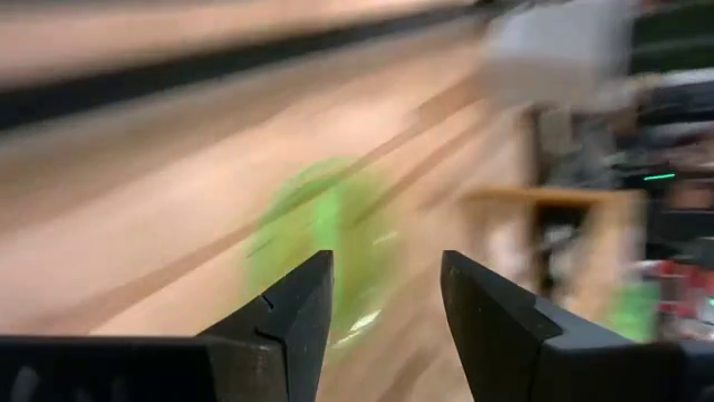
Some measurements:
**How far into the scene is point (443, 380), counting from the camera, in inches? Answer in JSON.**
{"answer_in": 18.4}

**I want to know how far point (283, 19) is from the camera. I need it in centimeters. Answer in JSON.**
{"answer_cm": 23.7}

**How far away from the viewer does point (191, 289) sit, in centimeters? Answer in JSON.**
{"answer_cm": 21.6}

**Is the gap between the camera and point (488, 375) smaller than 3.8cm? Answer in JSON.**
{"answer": false}

